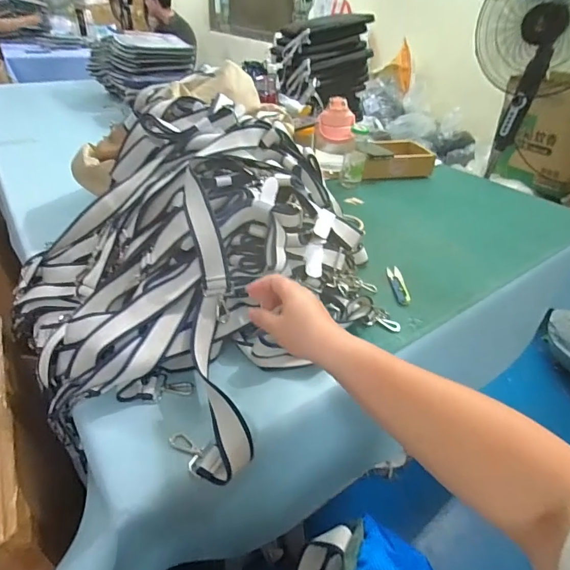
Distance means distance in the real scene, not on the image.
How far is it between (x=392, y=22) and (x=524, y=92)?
1.109 meters

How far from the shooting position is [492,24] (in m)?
1.339

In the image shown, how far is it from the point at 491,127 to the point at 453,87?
0.401 meters

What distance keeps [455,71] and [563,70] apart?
2.390 ft

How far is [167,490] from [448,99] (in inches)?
93.36

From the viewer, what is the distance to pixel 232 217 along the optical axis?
533mm

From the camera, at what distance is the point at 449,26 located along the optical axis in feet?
6.491

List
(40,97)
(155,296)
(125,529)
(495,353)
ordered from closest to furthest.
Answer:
(125,529), (155,296), (495,353), (40,97)

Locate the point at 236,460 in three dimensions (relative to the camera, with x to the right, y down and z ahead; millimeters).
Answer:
(-52, 188, 417)

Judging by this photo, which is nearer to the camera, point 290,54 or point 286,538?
point 286,538

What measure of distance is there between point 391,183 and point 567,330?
0.925 metres

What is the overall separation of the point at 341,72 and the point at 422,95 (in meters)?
1.121

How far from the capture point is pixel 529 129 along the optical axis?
5.289 feet

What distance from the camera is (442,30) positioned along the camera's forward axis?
6.614 ft

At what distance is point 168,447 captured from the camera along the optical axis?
444 millimetres

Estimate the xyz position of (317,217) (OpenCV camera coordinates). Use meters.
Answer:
(0.051, -0.108, 0.614)

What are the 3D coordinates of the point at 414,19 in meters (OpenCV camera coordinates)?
(0.711, -1.462, 2.098)

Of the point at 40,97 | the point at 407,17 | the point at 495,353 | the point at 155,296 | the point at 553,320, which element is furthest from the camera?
the point at 407,17

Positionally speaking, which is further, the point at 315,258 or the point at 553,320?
the point at 553,320

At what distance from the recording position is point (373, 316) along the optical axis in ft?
2.077

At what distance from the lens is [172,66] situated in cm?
154.6

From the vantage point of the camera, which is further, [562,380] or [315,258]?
[562,380]

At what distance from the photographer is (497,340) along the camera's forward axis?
2.871 feet
